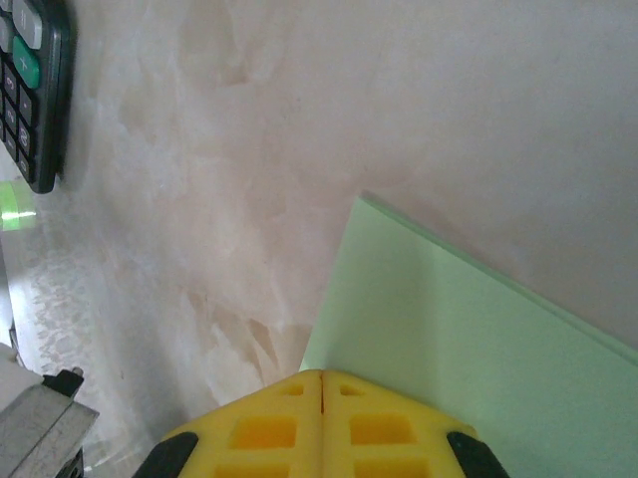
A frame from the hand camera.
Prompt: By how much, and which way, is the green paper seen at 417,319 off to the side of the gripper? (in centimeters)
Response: Right 1.8 cm.

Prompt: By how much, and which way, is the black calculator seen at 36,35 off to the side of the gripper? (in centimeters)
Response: Left 12.5 cm.

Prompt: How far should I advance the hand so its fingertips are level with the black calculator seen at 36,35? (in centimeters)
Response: 12.6 cm.

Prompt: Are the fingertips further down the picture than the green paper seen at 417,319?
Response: Yes.

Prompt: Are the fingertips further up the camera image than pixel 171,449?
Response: Yes.

